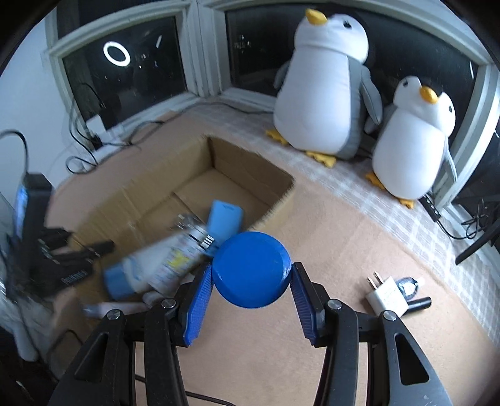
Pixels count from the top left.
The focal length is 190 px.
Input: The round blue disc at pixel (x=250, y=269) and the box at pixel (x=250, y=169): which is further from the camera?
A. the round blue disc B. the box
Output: B
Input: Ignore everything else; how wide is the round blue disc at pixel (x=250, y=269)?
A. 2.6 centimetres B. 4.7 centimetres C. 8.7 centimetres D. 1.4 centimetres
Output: B
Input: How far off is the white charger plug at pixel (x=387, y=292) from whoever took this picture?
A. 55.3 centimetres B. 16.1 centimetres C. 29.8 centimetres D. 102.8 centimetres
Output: B
